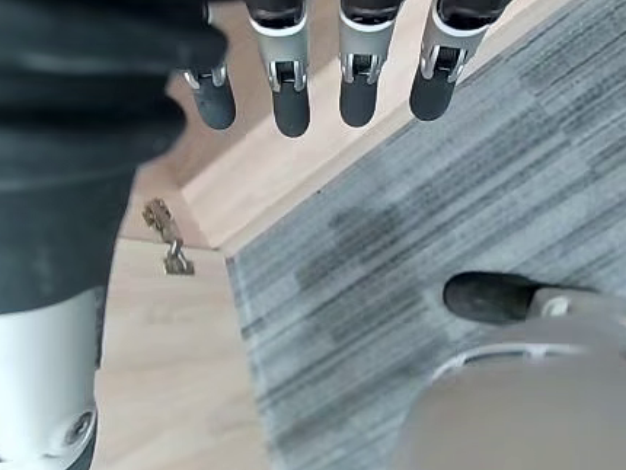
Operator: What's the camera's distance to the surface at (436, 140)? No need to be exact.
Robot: Roughly 63 cm from the viewpoint.
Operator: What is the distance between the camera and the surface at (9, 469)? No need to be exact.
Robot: About 7 cm from the camera.
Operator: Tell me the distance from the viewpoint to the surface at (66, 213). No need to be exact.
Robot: Its depth is about 5 cm.
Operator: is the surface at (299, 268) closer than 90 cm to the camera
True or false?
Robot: True
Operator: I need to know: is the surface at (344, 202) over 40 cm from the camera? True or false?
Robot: True
